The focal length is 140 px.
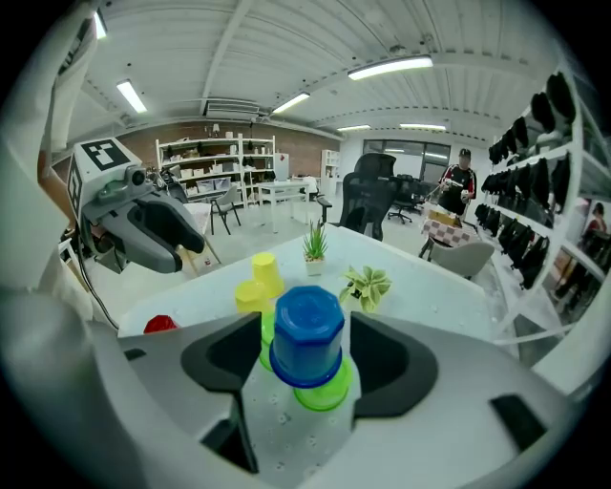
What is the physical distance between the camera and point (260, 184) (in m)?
2.398

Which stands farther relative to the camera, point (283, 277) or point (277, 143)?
point (277, 143)

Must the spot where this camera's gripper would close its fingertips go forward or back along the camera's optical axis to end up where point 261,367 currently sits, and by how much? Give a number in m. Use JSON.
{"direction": "forward", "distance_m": 0.058}

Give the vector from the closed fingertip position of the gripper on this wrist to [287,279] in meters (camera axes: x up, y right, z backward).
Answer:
(-0.037, -0.036, -0.233)

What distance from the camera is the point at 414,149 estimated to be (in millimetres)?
3762

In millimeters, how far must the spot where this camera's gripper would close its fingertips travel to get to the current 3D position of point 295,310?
19

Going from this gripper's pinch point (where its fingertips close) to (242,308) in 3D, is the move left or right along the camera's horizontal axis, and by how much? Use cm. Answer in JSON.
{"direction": "left", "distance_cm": 8.6}

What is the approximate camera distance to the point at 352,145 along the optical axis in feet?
17.115

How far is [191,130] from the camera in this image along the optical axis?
2.530m

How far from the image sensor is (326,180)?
547.9 centimetres

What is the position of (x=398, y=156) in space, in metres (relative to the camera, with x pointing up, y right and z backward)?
(3.127, 3.373, -4.222)

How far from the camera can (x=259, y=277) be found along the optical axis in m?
0.267

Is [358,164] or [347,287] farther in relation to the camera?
[358,164]

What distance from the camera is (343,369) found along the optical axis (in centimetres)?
11.0

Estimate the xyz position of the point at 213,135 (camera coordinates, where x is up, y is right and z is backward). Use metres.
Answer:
(2.743, -2.358, -2.793)

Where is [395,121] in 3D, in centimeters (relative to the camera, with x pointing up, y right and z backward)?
(364.0, 271.9, -314.6)

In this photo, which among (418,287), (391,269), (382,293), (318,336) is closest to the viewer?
(318,336)

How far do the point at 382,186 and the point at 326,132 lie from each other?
17.559 feet

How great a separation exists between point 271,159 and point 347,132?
364.1cm

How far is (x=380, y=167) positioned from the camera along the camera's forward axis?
0.846 m

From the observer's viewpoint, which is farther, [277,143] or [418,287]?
[277,143]

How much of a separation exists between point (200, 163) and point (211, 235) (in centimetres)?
228.4

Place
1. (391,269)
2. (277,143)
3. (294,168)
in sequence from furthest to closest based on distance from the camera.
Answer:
(294,168)
(277,143)
(391,269)

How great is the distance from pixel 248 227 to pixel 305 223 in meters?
1.114

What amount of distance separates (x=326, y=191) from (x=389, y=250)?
5619 mm

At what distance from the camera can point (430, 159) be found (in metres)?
3.572

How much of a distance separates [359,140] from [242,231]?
5.708 metres
